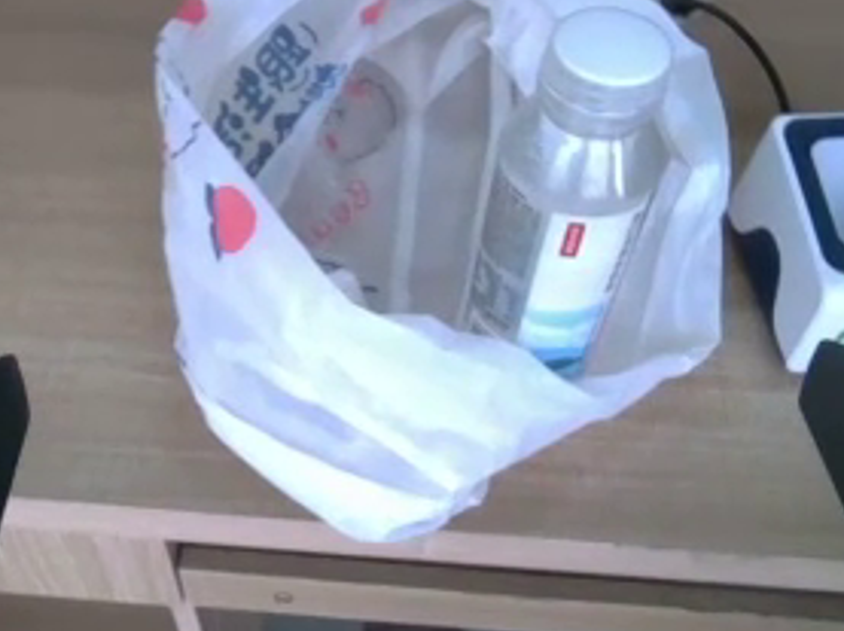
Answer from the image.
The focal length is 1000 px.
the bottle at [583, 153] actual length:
0.119 m.
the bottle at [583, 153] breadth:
0.053 m.
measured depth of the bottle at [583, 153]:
0.314 m.
